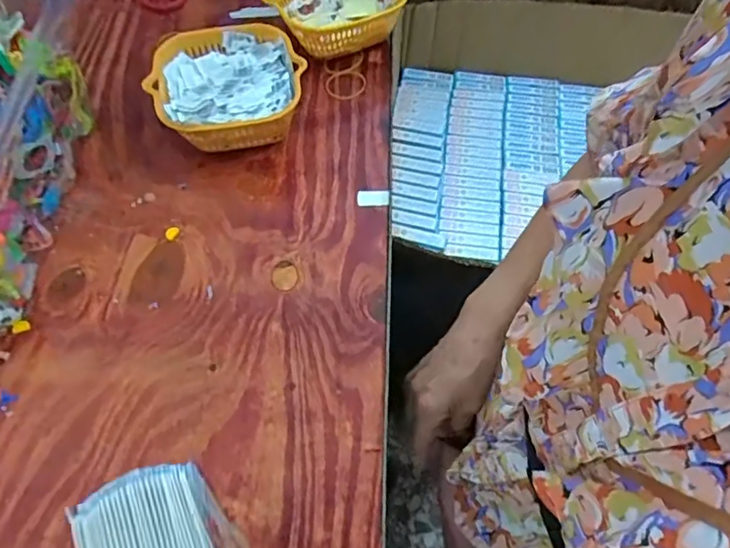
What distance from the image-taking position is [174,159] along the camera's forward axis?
54.8 cm

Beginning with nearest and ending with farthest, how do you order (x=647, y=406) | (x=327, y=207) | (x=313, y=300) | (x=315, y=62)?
1. (x=647, y=406)
2. (x=313, y=300)
3. (x=327, y=207)
4. (x=315, y=62)

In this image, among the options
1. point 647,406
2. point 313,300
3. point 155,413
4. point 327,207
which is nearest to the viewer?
point 647,406

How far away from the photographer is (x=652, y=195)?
0.228 m

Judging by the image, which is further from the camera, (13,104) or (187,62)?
(187,62)

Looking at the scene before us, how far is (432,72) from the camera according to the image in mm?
911

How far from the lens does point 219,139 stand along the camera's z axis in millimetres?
511

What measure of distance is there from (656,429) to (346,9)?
0.575 m

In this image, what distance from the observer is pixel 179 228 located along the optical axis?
508 mm

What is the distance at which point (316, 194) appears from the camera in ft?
1.714

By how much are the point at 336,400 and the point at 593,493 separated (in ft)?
0.720

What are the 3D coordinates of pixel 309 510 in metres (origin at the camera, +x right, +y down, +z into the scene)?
(-0.040, 0.175, 0.394)

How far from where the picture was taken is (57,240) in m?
0.504

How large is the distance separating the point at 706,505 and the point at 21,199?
530 millimetres

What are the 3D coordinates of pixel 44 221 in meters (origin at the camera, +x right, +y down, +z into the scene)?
(-0.292, -0.048, 0.499)

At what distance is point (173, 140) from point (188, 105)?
46 millimetres

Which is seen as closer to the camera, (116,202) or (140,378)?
(140,378)

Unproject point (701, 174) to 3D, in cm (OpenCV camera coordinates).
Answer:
(14.2, -4.2, 21.2)

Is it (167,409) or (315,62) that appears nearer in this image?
(167,409)

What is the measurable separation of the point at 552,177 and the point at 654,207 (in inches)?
24.93

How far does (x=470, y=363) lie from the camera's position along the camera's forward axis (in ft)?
1.495

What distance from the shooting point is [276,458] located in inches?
16.23

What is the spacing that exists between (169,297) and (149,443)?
0.124m
